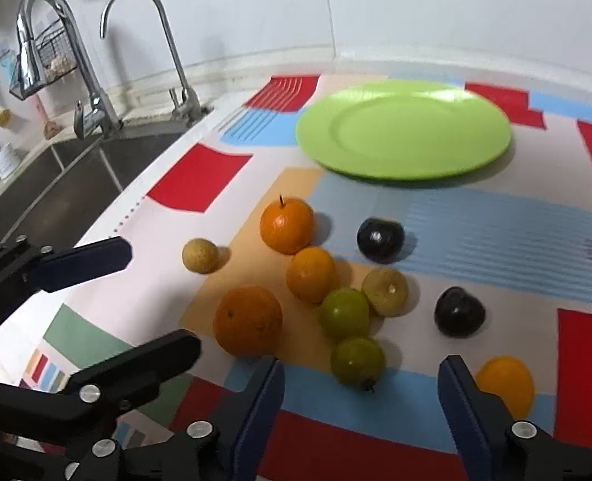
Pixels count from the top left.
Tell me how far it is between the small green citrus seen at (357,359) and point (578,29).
45.8 cm
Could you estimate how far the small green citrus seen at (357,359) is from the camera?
15.6 cm
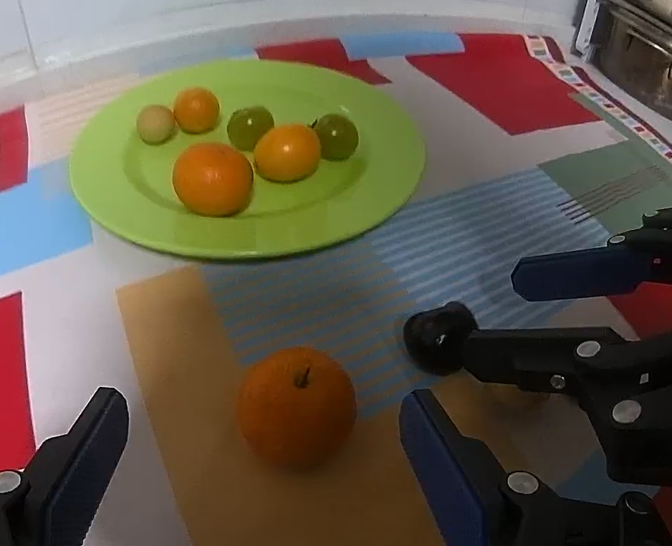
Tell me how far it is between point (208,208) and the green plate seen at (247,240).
2.8 cm
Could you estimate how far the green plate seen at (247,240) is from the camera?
19.6 cm
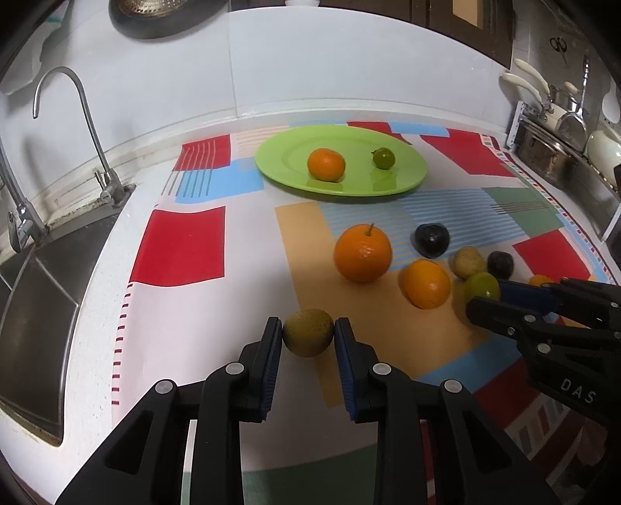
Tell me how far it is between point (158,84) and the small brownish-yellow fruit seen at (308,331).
43.1 cm
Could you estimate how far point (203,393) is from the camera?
6.1 cm
